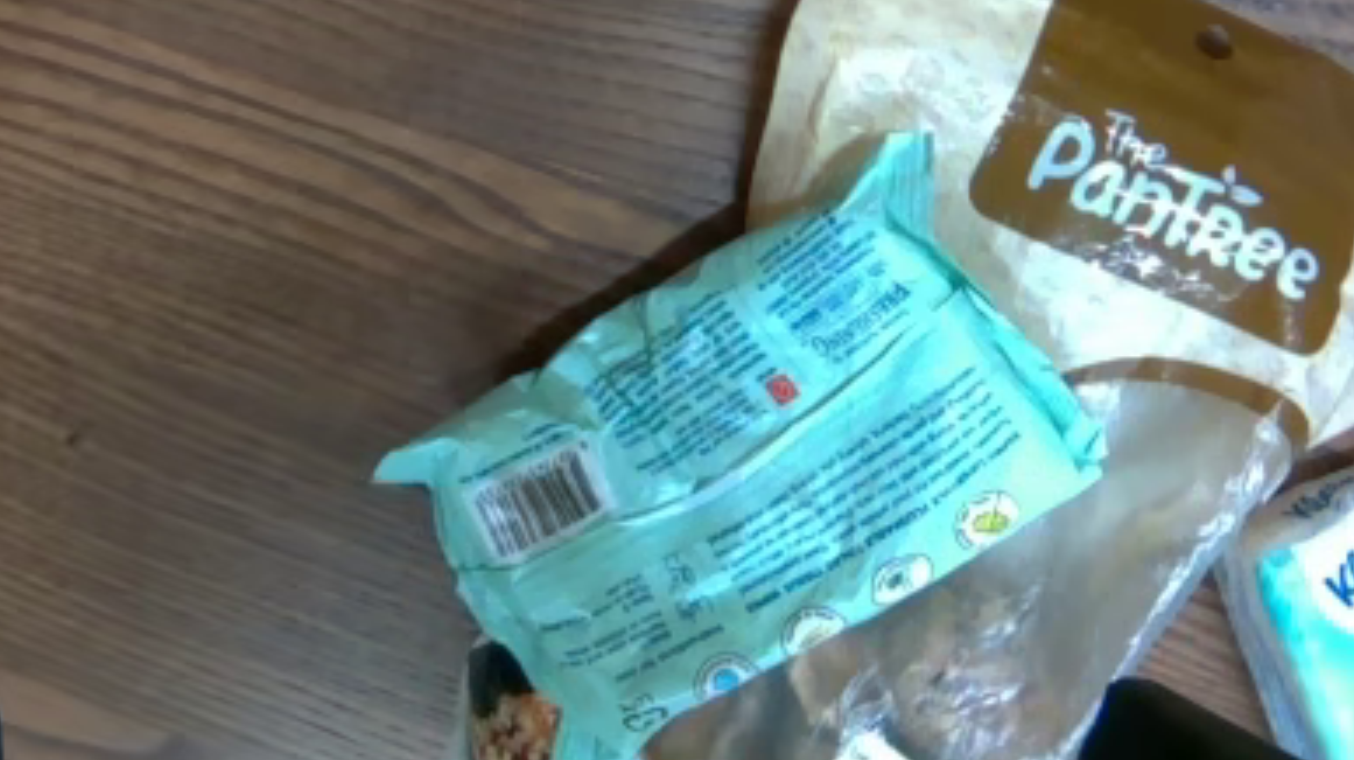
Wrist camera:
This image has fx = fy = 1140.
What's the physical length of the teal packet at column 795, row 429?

11.5 centimeters

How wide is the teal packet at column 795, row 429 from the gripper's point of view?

7.4 centimeters

